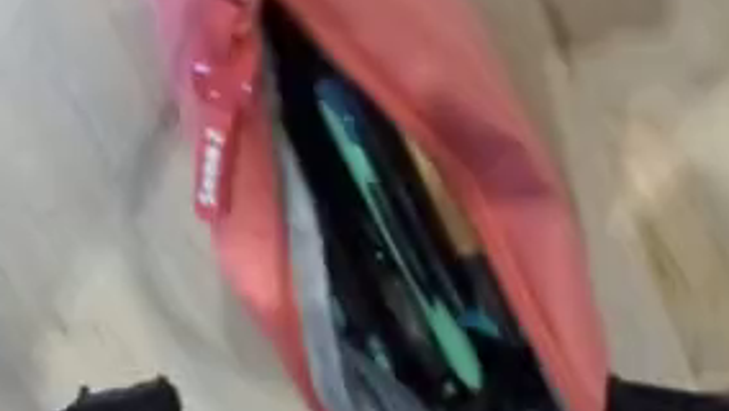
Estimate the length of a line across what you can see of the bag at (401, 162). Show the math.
Actual size ≈ 8.9 cm
Edge pixels: (217, 244), (520, 111)
Size in the image = √((520 - 217)² + (244 - 111)²) = 331 px
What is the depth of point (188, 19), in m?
0.243
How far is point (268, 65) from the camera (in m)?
0.231
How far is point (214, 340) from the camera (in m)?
0.363
